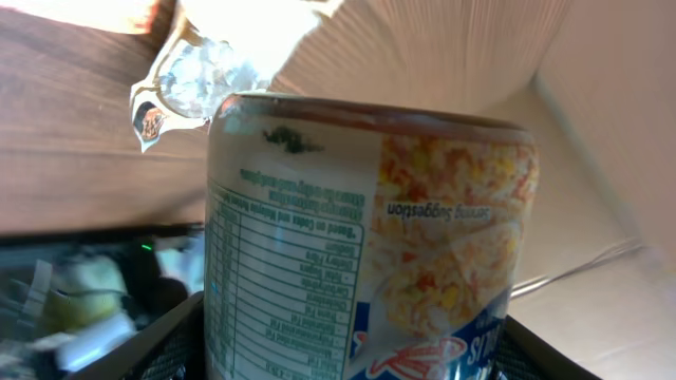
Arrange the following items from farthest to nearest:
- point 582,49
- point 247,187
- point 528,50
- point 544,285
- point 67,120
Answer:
point 544,285, point 528,50, point 582,49, point 67,120, point 247,187

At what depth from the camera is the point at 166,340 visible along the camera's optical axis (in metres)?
0.066

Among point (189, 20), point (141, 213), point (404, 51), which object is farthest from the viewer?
point (141, 213)

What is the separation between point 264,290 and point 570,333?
1066 mm

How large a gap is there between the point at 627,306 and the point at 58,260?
1.146m

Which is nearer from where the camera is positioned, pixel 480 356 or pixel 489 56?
pixel 480 356

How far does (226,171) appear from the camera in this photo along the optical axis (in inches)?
2.51

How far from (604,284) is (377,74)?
80.1cm

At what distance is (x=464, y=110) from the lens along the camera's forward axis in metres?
0.780

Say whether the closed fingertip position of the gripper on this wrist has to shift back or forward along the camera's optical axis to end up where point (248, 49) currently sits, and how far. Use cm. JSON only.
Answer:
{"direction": "forward", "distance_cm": 15.8}

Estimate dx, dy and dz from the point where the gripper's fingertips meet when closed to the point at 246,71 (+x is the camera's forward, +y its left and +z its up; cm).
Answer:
(18.3, 7.4, 13.1)

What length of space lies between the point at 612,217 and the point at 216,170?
0.995 m

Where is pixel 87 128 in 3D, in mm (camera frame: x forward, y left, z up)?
(296, 220, 55)

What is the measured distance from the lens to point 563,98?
0.709m

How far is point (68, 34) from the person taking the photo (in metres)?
0.213

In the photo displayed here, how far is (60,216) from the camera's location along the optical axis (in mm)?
416

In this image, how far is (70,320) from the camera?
535 millimetres

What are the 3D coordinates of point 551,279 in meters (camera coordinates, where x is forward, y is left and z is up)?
(0.869, -0.543, -0.226)

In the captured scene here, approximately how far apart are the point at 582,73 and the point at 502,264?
2.261ft

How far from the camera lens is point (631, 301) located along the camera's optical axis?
805 millimetres

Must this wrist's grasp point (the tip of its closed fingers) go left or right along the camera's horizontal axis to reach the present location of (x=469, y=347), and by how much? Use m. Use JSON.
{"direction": "right", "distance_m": 0.025}

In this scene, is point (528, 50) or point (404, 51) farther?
point (528, 50)

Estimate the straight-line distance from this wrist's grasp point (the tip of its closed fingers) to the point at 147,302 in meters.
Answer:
0.521

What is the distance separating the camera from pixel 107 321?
1.801ft

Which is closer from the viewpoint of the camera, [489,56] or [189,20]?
[189,20]

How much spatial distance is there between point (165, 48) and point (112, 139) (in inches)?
6.24

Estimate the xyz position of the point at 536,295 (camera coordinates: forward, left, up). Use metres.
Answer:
(0.891, -0.515, -0.273)
